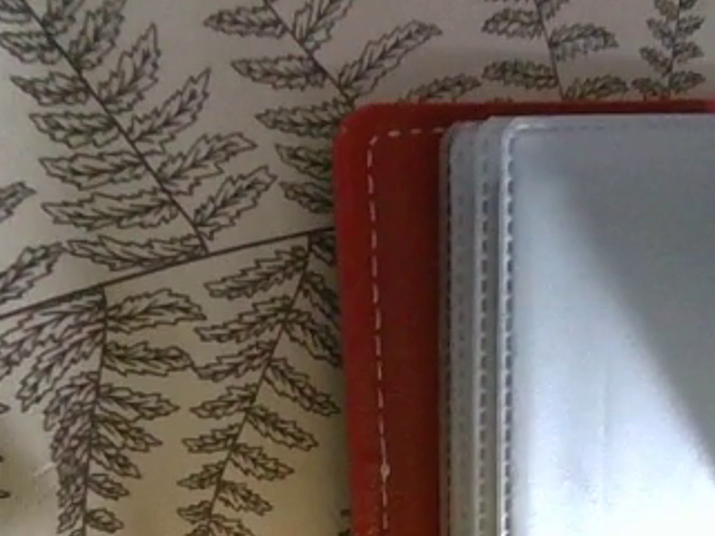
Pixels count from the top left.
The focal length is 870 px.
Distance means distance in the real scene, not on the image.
distance from the spot at pixel x=145, y=23 to the spot at pixel x=255, y=450 is roughly 4.7 cm
In this image, the depth of the spot at pixel x=255, y=450 is roughly 9.8 cm.
Depth comparison of the spot at pixel x=145, y=23 and the spot at pixel x=709, y=396: the farther is the spot at pixel x=709, y=396.
Measured point to point, the spot at pixel x=103, y=183 and the spot at pixel x=355, y=47 are 3.2 cm apart.
The image puts the spot at pixel x=355, y=47 at a depth of 9.9 cm.
The vector from the spot at pixel x=228, y=312 to the spot at pixel x=139, y=223 has a length of 1.3 cm.
In this image, the depth of the spot at pixel x=103, y=183 is roughly 8.8 cm.
